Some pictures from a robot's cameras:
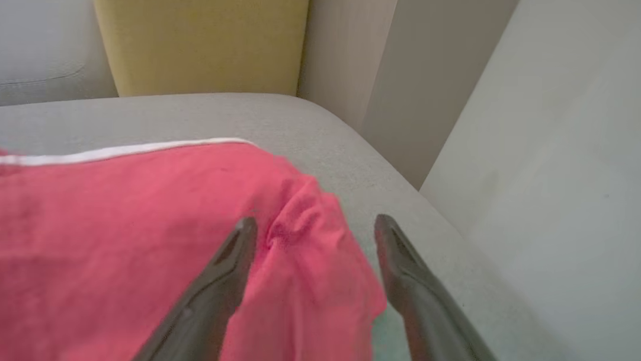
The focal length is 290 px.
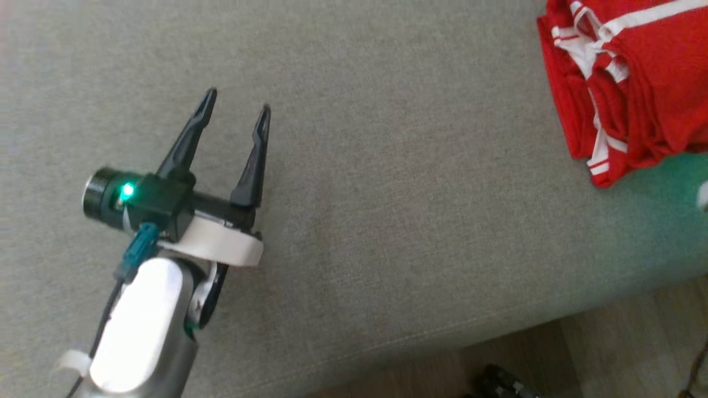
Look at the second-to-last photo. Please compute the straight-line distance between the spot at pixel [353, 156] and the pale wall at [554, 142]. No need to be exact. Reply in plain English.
The distance from the spot at pixel [353, 156] to the pale wall at [554, 142] is 344 millimeters.
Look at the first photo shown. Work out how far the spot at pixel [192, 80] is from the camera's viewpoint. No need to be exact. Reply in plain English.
The spot at pixel [192, 80] has a depth from the camera of 455 millimeters.
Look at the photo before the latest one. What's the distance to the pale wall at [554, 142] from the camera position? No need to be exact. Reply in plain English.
Seen from the camera, the pale wall at [554, 142] lies at a depth of 455 millimeters.
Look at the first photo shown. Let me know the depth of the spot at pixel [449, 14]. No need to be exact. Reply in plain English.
From the lens, the spot at pixel [449, 14] is about 410 millimeters away.
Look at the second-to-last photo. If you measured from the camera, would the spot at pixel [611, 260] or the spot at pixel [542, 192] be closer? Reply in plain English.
The spot at pixel [611, 260] and the spot at pixel [542, 192] differ in depth, and the closer of them is the spot at pixel [611, 260].
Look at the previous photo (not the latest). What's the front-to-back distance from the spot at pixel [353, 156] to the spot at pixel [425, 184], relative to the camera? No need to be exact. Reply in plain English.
Seen from the camera, the spot at pixel [425, 184] lies further off than the spot at pixel [353, 156] by about 345 millimeters.
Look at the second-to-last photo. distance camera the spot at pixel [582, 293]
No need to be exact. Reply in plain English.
As far as I can tell, the spot at pixel [582, 293] is 439 millimeters from the camera.
